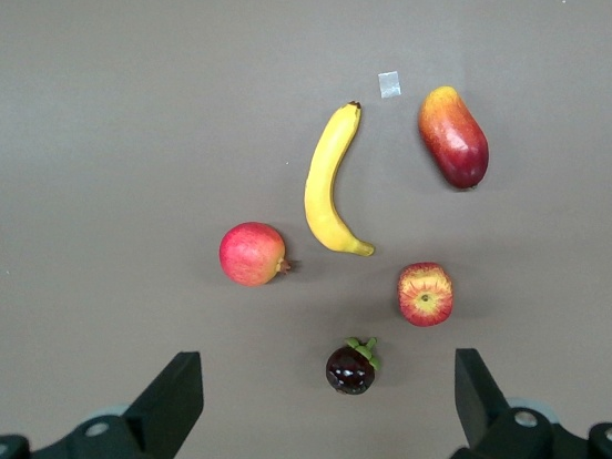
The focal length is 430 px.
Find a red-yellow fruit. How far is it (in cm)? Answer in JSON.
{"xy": [451, 134], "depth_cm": 47.9}
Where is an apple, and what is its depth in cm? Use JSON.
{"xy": [425, 287], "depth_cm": 48.5}
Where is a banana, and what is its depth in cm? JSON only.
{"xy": [328, 228], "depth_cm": 51.9}
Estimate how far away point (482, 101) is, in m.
0.526
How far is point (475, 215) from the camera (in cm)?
53.9
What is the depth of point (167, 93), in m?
0.552
